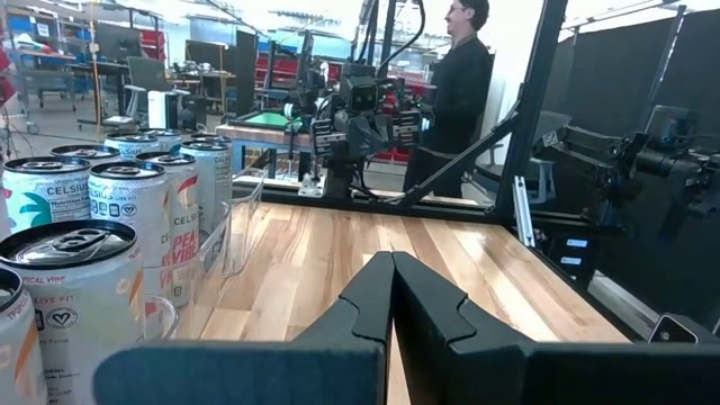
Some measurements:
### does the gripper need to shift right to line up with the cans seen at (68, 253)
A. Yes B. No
B. No

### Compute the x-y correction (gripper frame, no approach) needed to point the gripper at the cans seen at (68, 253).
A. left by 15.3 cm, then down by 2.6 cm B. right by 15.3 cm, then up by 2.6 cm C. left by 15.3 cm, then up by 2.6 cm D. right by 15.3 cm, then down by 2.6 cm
A. left by 15.3 cm, then down by 2.6 cm

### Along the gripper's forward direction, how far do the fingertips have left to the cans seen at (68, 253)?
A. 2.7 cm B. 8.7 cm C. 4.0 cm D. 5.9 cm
D. 5.9 cm

